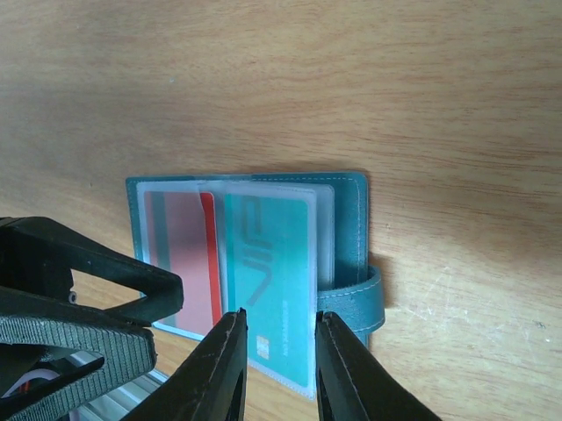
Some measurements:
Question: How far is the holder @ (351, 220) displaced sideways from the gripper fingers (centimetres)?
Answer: 3.0 centimetres right.

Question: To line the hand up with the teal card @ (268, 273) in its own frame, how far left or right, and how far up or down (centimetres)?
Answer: 0.6 centimetres left, 2.7 centimetres down.

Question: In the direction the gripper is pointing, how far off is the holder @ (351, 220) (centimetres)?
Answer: 6.2 centimetres.

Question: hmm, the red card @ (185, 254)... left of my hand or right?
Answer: Left.

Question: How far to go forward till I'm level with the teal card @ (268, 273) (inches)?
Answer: 2.4 inches.

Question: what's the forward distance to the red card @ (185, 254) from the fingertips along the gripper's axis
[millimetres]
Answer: 96 millimetres.

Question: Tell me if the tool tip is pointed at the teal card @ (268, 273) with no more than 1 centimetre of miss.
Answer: No.

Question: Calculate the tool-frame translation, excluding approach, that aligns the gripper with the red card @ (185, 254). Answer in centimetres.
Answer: 5.5 centimetres left, 3.9 centimetres down.

